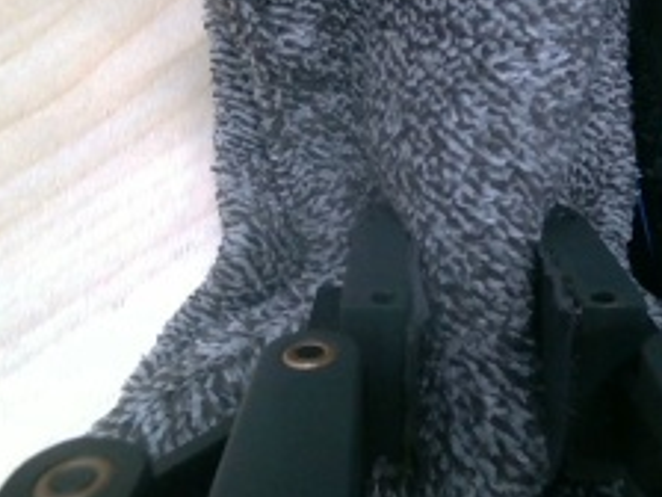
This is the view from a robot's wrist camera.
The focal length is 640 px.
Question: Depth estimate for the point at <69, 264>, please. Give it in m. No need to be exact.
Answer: Approximately 0.12 metres

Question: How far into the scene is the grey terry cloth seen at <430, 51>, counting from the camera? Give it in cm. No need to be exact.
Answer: Approximately 8 centimetres

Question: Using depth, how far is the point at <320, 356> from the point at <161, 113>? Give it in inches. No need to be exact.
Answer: Approximately 3 inches

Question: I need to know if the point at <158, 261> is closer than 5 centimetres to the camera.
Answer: No

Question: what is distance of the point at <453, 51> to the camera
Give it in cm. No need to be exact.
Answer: Approximately 8 centimetres

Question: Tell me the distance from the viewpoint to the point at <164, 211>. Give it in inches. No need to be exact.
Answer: Approximately 5 inches

